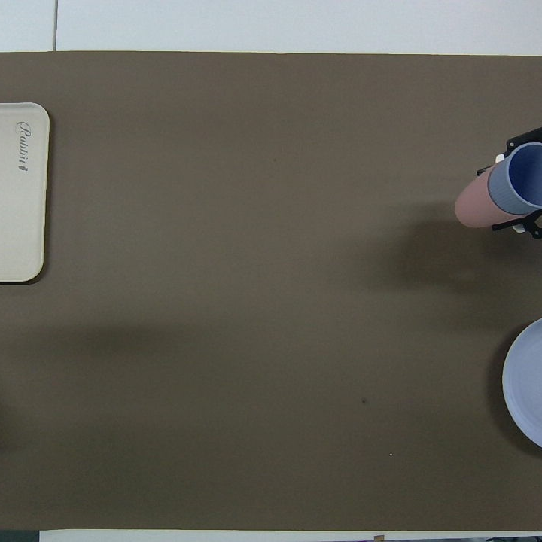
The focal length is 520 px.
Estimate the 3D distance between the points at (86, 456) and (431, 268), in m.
0.637
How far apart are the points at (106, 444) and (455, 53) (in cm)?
88.4
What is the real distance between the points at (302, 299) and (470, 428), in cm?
34.1
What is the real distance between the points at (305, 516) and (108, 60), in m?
0.829
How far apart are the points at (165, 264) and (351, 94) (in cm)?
43.4
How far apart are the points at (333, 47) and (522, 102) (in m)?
0.340
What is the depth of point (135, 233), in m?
0.870
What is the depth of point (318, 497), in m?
0.815
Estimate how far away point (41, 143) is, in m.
0.877
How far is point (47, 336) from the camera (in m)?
0.842
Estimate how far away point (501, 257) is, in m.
0.856
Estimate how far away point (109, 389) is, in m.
0.839
